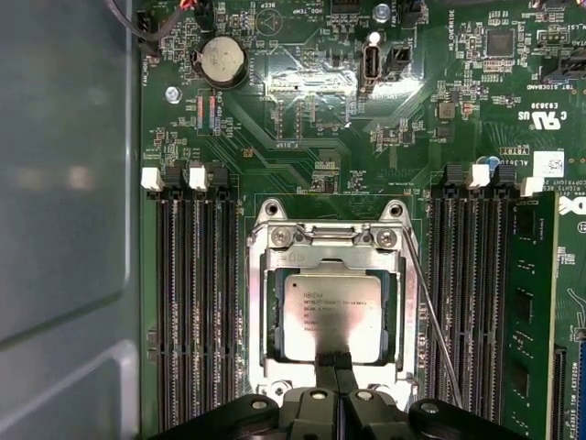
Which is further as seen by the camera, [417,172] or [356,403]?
[417,172]

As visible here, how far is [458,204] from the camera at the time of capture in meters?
0.155

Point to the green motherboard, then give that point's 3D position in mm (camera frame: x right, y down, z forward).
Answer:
[320,120], at (13, -48, 163)

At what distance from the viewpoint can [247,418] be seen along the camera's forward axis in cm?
9.7

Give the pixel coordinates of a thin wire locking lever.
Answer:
(434, 317)

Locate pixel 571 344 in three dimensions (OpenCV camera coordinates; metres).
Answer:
(0.125, 0.052, 0.160)

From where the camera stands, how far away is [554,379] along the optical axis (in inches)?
5.99

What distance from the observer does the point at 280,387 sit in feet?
0.522

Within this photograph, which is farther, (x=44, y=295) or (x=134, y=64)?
(x=134, y=64)

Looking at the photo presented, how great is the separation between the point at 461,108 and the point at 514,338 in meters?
0.101

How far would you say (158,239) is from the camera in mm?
165

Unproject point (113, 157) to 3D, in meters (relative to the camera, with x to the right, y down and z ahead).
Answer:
(-0.075, -0.029, 0.153)

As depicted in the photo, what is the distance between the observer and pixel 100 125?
142 millimetres

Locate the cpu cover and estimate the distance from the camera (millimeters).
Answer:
[255, 321], 167 millimeters

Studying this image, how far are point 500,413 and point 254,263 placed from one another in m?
0.128

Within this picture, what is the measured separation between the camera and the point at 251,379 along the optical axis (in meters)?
0.168

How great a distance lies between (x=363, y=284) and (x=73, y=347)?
0.114m

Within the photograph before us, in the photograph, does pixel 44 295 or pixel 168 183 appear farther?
pixel 168 183

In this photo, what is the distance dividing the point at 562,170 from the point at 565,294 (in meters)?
0.055

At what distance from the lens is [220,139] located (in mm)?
166
